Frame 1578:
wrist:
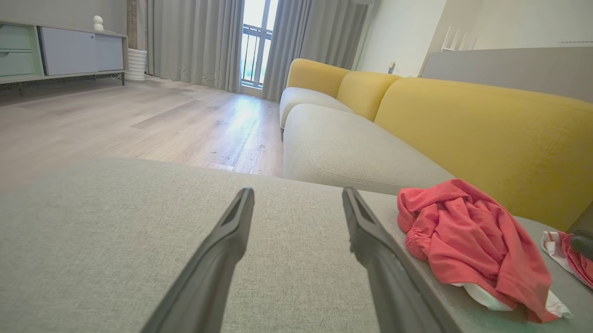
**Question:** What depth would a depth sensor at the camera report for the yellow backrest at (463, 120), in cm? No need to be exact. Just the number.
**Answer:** 85

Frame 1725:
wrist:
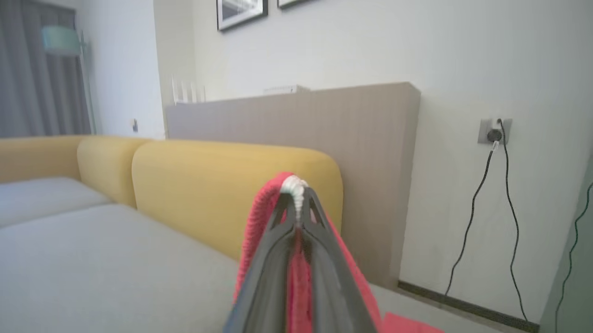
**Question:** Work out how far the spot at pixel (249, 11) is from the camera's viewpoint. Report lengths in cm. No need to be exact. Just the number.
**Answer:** 124

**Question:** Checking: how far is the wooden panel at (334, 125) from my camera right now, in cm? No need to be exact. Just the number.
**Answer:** 82

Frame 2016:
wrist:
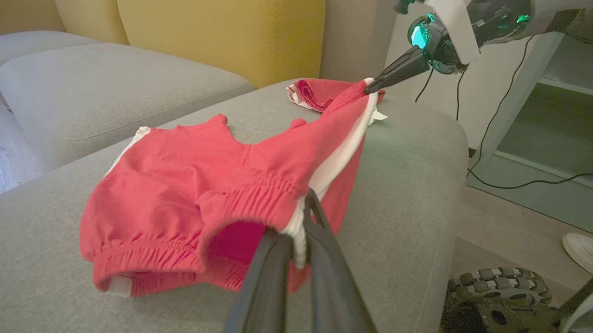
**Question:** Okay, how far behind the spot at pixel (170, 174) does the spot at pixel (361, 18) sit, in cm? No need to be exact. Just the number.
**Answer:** 53

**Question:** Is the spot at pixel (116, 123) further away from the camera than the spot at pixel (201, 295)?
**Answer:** Yes

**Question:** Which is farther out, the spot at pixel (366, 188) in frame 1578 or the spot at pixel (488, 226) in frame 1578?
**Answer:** spot at pixel (366, 188) in frame 1578

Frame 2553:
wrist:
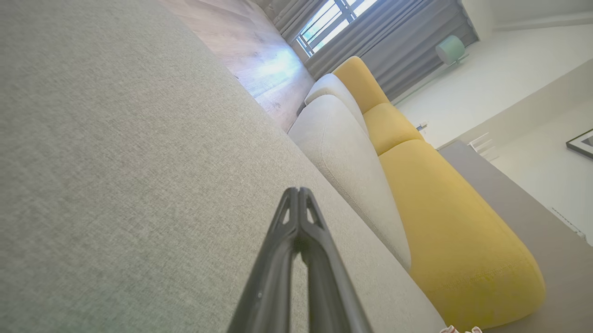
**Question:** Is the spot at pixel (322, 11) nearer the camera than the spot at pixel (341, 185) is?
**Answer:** No

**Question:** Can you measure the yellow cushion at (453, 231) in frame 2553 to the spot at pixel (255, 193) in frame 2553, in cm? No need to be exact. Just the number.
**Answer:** 89

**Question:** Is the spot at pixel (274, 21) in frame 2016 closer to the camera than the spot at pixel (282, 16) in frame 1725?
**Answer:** Yes

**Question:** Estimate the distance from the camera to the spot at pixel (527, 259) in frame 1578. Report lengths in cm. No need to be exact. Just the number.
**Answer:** 23

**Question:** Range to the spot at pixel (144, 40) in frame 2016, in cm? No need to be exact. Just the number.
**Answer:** 114

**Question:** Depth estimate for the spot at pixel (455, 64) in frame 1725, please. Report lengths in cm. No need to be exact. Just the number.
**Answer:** 79

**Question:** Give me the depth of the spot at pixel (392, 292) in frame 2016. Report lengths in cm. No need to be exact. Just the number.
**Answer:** 20

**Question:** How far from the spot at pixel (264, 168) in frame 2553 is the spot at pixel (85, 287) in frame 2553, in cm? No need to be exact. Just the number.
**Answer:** 19

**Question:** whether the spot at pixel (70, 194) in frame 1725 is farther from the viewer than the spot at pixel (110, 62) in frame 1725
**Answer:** No

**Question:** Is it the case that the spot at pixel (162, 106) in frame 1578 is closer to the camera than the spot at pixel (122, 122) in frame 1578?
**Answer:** No

